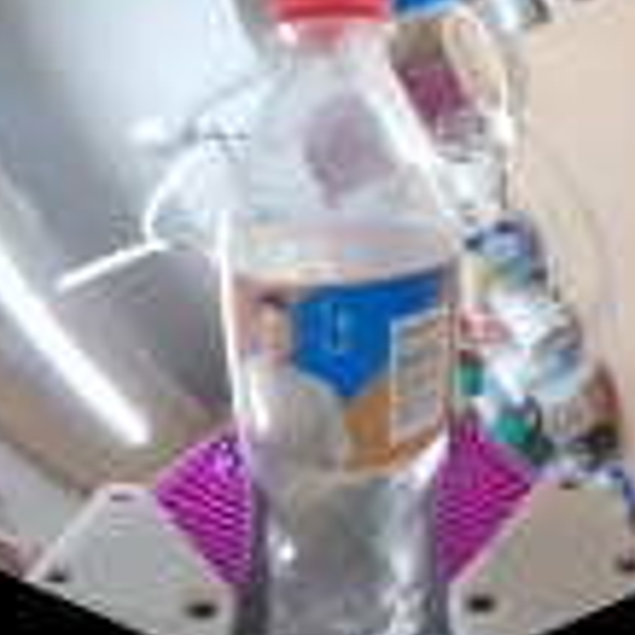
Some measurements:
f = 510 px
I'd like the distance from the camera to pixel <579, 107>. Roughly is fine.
0.26 m.

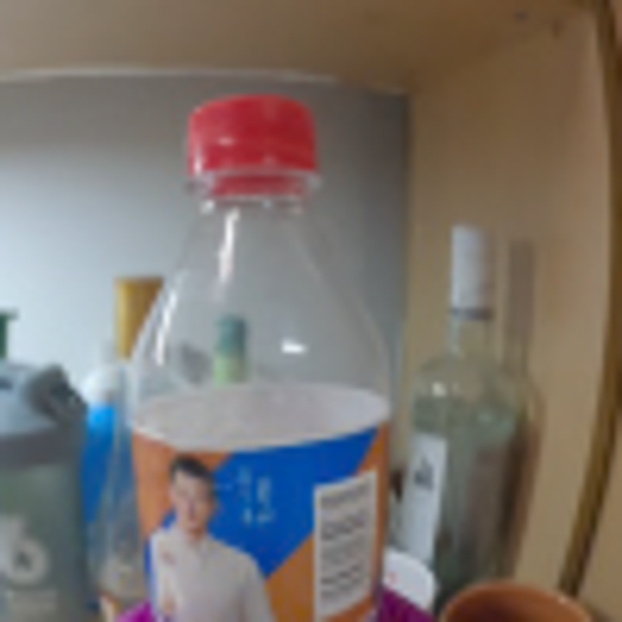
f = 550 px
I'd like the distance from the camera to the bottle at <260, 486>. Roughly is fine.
0.08 m.

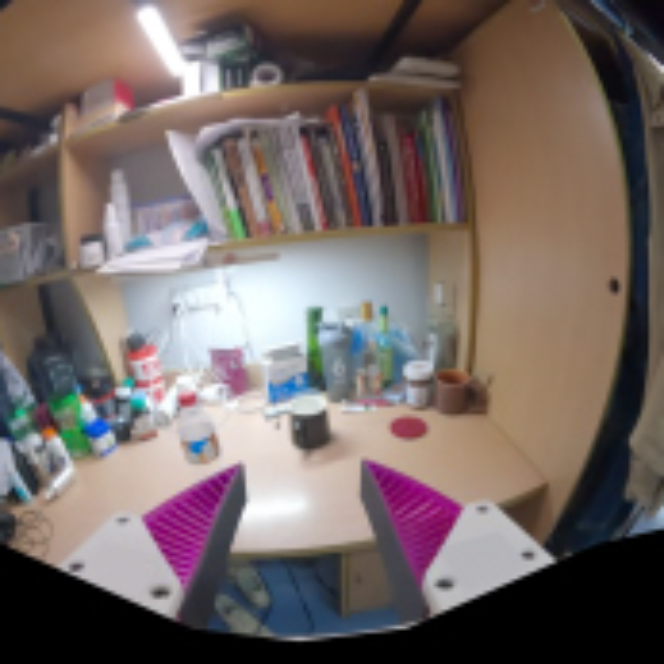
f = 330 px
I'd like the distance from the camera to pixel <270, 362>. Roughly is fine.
0.94 m.

